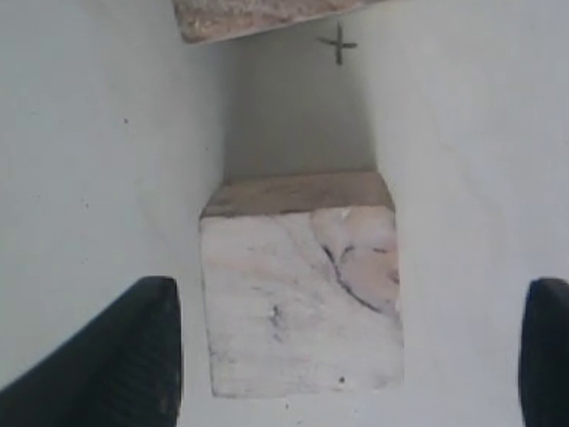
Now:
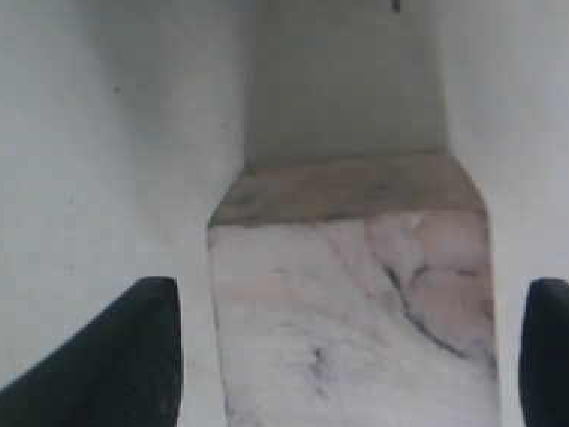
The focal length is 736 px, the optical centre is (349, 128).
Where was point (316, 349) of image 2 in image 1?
[274, 306]
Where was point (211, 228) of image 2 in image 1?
[202, 218]
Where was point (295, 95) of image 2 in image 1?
[262, 126]
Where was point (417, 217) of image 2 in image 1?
[346, 211]
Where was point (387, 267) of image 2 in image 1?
[325, 246]
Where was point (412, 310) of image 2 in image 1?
[342, 278]
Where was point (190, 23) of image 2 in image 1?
[183, 70]
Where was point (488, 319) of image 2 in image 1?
[395, 284]
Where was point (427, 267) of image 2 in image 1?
[353, 246]
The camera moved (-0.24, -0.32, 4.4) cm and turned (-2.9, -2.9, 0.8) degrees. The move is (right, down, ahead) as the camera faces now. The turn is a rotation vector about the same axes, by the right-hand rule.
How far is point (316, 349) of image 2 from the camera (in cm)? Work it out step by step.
In image 1: (274, 306)
Lens distortion: small
Corrected for the turn = (274, 306) rotated by (2.9, 2.9, -0.8) degrees = (314, 267)
Parallax in y = 267 - 349 = -82 px
Pixels from centre = 267 - 128 = 139 px
Depth = (focal length * move down - pixels from centre * move ahead) / parallax = (736 * (-0.32) - 139 * 4.4) / (-82) = (-235.52 - 611.6) / (-82) = -847.12 / (-82) = 10.3 cm
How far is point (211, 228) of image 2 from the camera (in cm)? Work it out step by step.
In image 1: (202, 218)
Lens distortion: small
Corrected for the turn = (202, 218) rotated by (2.9, 2.9, -0.8) degrees = (242, 182)
Parallax in y = 182 - 228 = -46 px
Pixels from centre = 182 - 128 = 54 px
Depth = (focal length * move down - pixels from centre * move ahead) / parallax = (736 * (-0.32) - 54 * 4.4) / (-46) = (-235.52 - 237.6) / (-46) = -473.12 / (-46) = 10.3 cm
